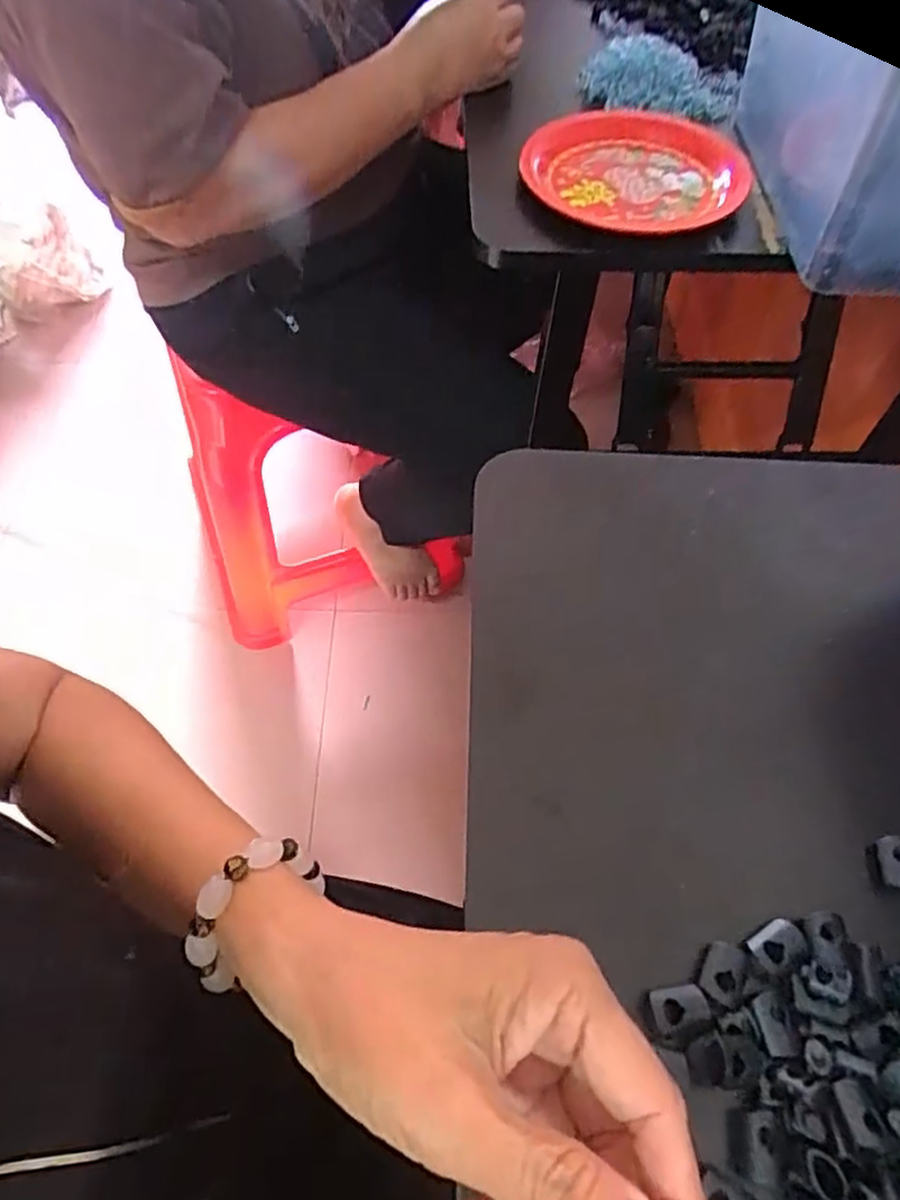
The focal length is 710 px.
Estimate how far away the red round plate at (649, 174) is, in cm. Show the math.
Edge pixels: (518, 157), (752, 189)
Actual size ≈ 17.9 cm
Size in pixels = √((752 − 518)² + (189 − 157)²) = 236 px
Depth = focal length × actual size / size in pixels = 710 × 17.9 / 236 = 53.9 cm
